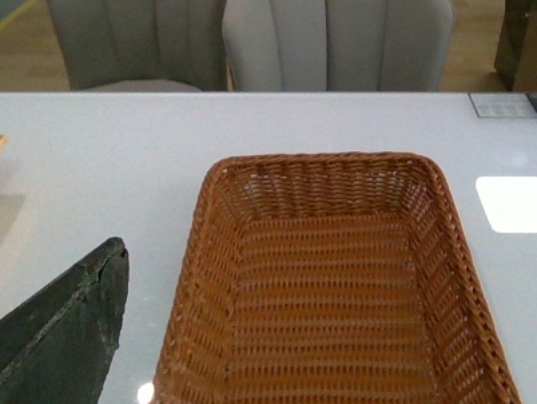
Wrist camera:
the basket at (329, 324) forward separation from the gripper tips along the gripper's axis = 10 in.
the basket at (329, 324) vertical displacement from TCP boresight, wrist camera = Down: 12 in.
